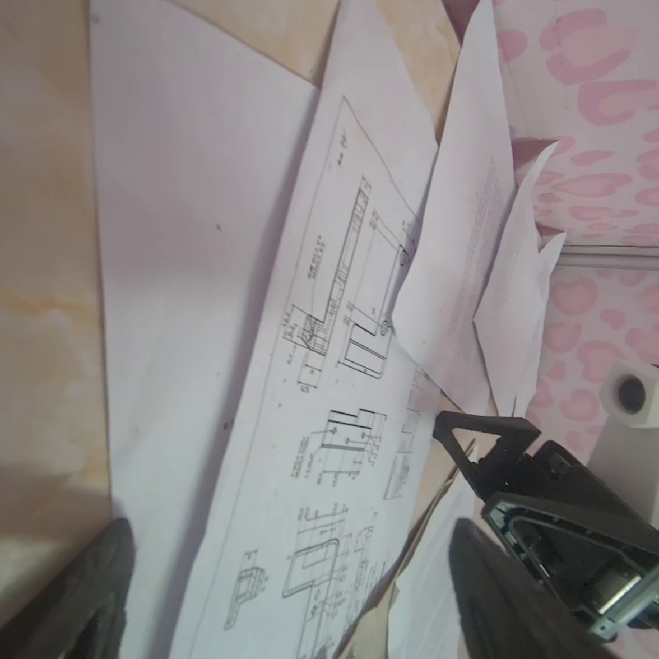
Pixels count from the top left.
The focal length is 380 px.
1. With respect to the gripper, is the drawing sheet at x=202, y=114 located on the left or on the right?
left
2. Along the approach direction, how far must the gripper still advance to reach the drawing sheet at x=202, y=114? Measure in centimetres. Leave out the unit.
5.0
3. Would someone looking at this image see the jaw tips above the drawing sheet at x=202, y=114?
no
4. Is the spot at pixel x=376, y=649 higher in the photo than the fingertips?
no
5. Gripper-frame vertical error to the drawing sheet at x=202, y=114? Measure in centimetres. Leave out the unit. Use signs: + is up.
9.0
